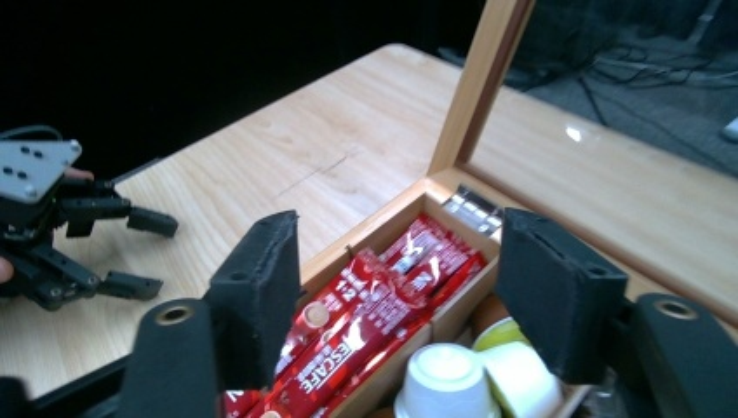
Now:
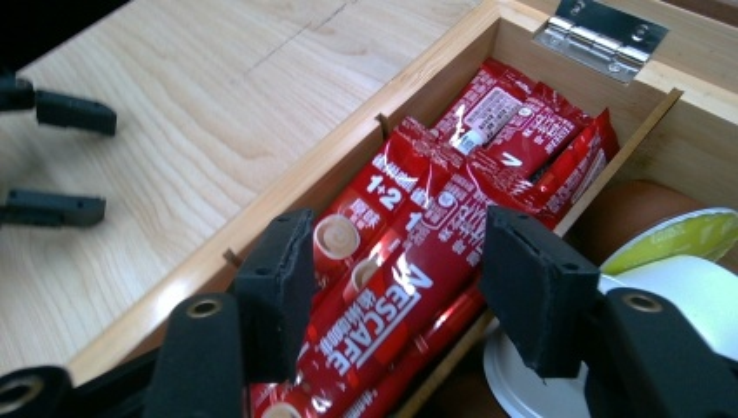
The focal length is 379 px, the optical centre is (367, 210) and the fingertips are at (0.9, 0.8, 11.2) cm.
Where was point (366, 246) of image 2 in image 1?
[331, 321]
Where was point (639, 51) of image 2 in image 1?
[496, 220]
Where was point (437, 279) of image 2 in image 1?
[366, 341]
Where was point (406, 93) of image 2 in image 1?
[365, 233]
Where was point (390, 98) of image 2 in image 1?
[356, 235]
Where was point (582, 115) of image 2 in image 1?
[470, 252]
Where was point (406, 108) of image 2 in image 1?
[364, 242]
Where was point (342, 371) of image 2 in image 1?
[308, 392]
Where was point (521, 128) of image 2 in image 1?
[435, 257]
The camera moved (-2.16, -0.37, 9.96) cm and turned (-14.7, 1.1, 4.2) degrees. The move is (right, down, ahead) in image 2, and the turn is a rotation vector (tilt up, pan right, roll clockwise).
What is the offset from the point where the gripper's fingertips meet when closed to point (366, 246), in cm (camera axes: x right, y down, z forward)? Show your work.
Same point in image 1: (331, 321)
Lens distortion: small
Corrected for the turn = (331, 321) rotated by (14.7, -1.1, -4.2) degrees = (330, 223)
Shift in x = 330 - 366 = -36 px
Pixels from centre = 330 - 367 = -37 px
Depth = (focal length * move right - pixels from centre * move ahead) / shift = (379 * (-2.16) - (-37) * 9.96) / (-36) = (-818.64 - (-368.52)) / (-36) = -450.12 / (-36) = 12.5 cm
Right of the camera = (x - centre x) * depth / focal length = (366 - 367) * 12.5 / 379 = 0.0 cm
Down from the camera = (y - centre y) * depth / focal length = (246 - 210) * 12.5 / 379 = 1.2 cm
Offset = (right, down, depth) - fingertips = (0.0, 1.2, 12.5) - (0.9, 0.8, 11.2) = (-0.9, 0.4, 1.3) cm
If I closed now, would that point be between the fingertips? maybe
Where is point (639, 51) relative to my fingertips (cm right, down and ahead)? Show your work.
Same point in image 1: (496, 220)
Lens distortion: small
Corrected for the turn = (496, 220) rotated by (14.7, -1.1, -4.2) degrees = (488, 112)
Shift in x = 488 - 639 = -151 px
Pixels from centre = 488 - 367 = 121 px
Depth = (focal length * move right - pixels from centre * move ahead) / shift = (379 * (-2.16) - 121 * 9.96) / (-151) = (-818.64 - 1205.16) / (-151) = -2023.8 / (-151) = 13.4 cm
Right of the camera = (x - centre x) * depth / focal length = (639 - 367) * 13.4 / 379 = 9.6 cm
Down from the camera = (y - centre y) * depth / focal length = (51 - 210) * 13.4 / 379 = -5.6 cm
Offset = (right, down, depth) - fingertips = (9.6, -5.6, 13.4) - (0.9, 0.8, 11.2) = (8.7, -6.4, 2.2) cm
If I closed now, would that point be between the fingertips? no
